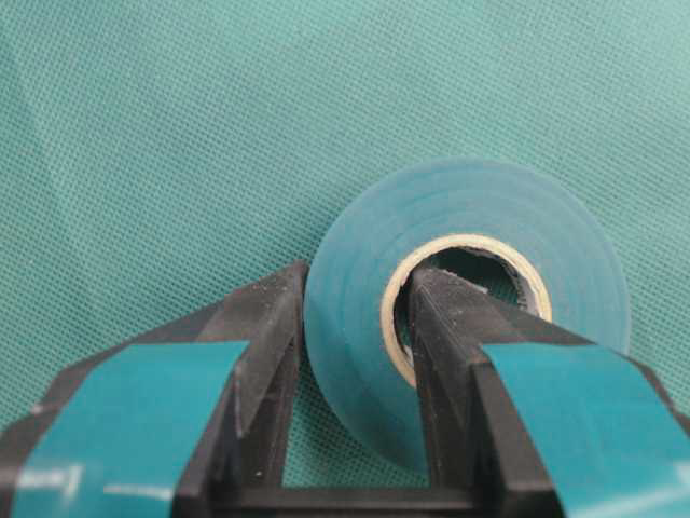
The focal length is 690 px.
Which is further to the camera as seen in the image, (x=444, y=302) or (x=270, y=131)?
(x=270, y=131)

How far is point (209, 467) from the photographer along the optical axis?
74mm

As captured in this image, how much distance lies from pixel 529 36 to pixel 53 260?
12.6 cm

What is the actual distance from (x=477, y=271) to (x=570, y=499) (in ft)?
0.31

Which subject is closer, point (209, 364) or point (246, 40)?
point (209, 364)

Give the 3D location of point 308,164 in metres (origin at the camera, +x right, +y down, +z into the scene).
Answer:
(-0.007, -0.019, 0.165)

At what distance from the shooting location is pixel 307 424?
0.538ft

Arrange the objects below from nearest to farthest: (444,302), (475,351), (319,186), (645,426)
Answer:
1. (645,426)
2. (475,351)
3. (444,302)
4. (319,186)

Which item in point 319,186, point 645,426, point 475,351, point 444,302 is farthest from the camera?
point 319,186

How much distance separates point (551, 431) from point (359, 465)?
93 mm

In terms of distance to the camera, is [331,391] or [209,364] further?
[331,391]

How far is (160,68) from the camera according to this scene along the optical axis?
16.6cm

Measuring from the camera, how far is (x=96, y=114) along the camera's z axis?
16.6cm

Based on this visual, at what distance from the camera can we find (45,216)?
0.17m

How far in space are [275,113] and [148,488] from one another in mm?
112

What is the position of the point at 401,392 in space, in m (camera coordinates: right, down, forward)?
(0.013, 0.030, 0.142)

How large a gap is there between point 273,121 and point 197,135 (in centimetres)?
1.8

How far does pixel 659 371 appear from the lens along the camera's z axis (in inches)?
6.36

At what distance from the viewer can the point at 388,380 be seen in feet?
0.47

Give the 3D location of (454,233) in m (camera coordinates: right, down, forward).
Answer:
(0.024, -0.002, 0.142)

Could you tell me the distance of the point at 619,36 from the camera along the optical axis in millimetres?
163

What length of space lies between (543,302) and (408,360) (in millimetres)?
30

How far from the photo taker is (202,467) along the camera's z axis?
0.237 feet
